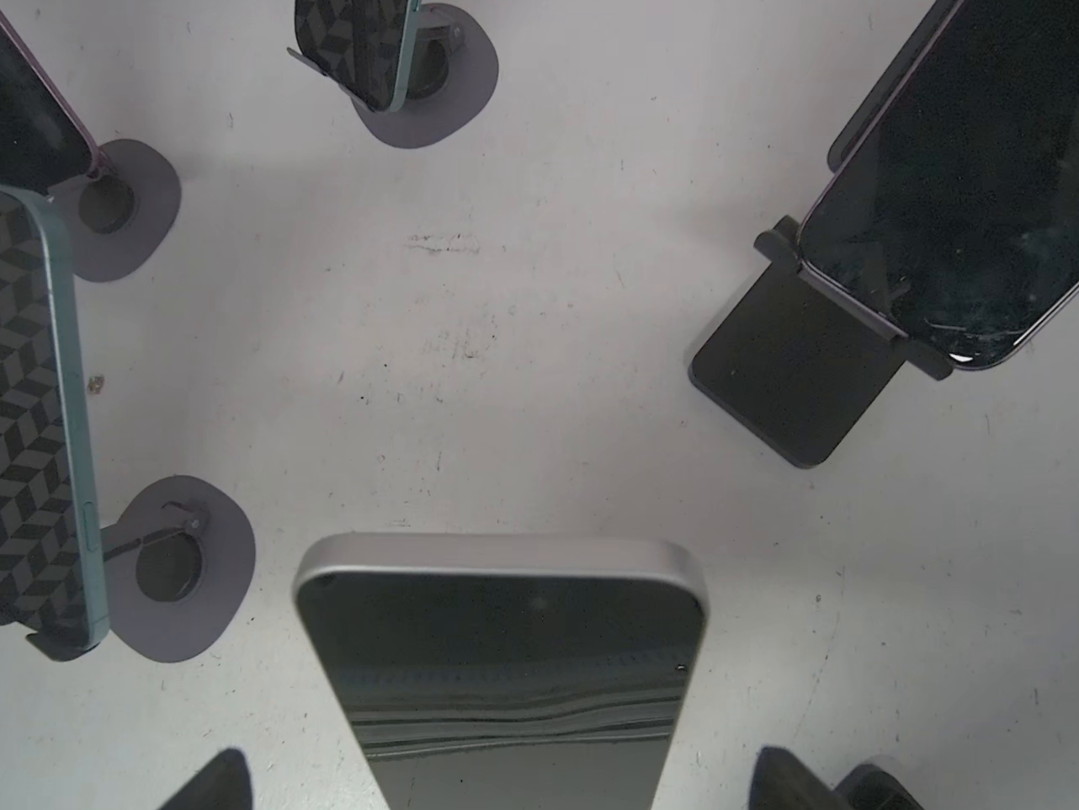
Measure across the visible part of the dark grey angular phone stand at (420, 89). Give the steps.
Actual size ≈ 8.7 cm
Edges: (374, 136), (482, 28)
Size in the image = √((482 - 374)² + (136 - 28)²) = 153 px
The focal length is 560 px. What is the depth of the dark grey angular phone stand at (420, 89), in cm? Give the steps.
Depth = focal length × actual size / size in the image = 560 × 8.7 / 153 = 31.8 cm
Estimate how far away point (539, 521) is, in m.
0.269
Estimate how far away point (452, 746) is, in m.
0.126
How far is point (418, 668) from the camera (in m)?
0.106
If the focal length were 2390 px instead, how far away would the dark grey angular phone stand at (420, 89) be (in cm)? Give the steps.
Depth = focal length × actual size / size in the image = 2390 × 8.7 / 153 = 135.9 cm
